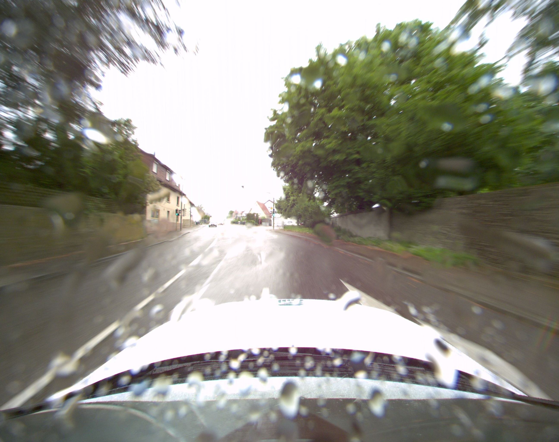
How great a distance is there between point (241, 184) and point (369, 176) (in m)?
23.8

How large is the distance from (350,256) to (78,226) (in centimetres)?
1291

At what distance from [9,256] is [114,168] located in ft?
27.7

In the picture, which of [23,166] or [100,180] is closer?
[23,166]

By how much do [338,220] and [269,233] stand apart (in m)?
8.05

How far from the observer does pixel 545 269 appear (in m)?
4.96

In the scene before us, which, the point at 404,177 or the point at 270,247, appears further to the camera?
the point at 270,247

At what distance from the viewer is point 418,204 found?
30.2ft

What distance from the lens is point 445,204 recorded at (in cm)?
818

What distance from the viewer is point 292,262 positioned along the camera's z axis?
24.3ft

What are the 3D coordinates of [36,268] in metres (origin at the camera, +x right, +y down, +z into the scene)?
(-7.83, 1.53, 6.64)

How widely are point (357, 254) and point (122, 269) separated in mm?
8466

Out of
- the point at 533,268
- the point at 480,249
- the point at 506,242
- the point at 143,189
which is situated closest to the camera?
the point at 533,268

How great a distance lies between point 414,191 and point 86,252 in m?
14.7

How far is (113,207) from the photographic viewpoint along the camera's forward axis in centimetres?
1328

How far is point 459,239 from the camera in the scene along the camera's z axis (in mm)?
7444

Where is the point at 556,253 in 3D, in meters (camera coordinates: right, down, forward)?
(6.25, 0.76, 4.79)

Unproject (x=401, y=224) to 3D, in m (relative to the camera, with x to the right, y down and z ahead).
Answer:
(6.28, 0.24, 11.15)

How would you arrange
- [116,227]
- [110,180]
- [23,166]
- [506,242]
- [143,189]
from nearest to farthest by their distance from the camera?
[506,242]
[23,166]
[110,180]
[116,227]
[143,189]

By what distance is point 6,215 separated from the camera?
278 inches

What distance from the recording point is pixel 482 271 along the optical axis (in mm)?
5608

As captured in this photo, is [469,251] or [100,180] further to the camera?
[100,180]

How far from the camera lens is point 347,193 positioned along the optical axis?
1625 centimetres
